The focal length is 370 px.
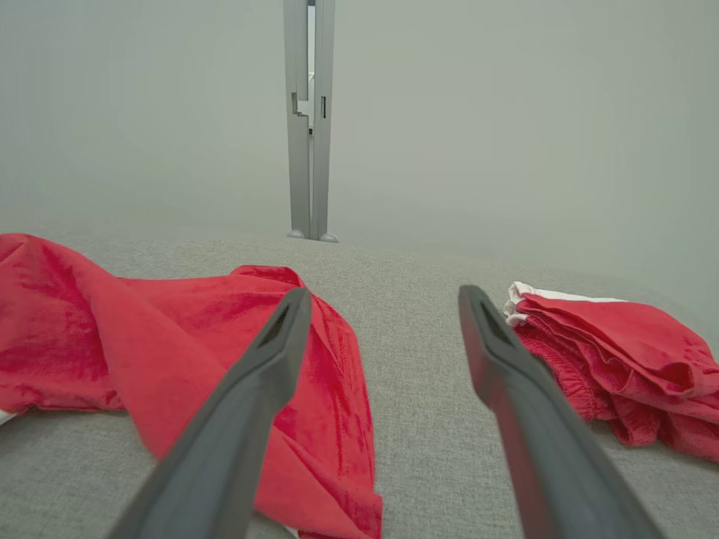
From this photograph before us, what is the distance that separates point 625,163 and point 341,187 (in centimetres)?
51.3

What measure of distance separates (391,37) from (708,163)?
23.29 inches

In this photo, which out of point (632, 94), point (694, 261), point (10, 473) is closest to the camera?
point (10, 473)

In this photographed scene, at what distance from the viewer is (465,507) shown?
19.1 cm

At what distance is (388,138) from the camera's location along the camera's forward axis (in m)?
0.664

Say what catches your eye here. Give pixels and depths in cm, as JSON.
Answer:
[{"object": "garment", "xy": [40, 314], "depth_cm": 22.2}]

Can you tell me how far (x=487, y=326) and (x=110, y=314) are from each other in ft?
0.717

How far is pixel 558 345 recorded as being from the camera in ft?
0.865

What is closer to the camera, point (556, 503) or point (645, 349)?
point (556, 503)

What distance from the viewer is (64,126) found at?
0.727m

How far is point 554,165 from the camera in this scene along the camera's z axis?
2.120 ft

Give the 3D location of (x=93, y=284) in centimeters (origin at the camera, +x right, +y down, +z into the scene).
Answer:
(-16.4, 0.9, 22.9)

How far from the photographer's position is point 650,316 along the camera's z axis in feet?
1.027

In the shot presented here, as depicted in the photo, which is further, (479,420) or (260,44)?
(260,44)

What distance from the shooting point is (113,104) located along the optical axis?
2.276ft

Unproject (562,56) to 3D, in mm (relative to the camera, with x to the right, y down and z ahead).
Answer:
(324, -340, 566)

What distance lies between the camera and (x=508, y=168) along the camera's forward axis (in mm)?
660

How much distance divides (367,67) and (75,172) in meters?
0.644
